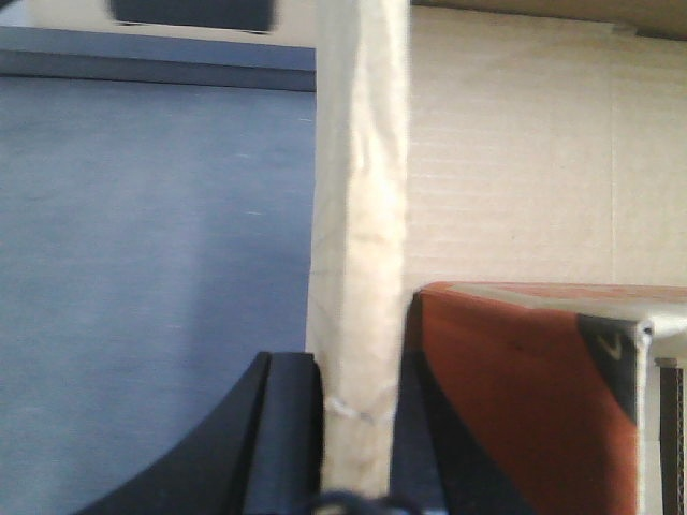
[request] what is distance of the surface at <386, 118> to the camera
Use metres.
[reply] I'd estimate 0.087 metres.
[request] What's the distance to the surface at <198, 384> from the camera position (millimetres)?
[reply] 507 millimetres from the camera.
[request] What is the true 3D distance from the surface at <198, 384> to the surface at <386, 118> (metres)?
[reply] Estimated: 0.472 metres.
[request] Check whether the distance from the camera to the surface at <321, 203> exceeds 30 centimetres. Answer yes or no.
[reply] no
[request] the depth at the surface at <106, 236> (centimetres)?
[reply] That's 60.5 centimetres.
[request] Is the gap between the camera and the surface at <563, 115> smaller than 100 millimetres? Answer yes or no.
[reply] no
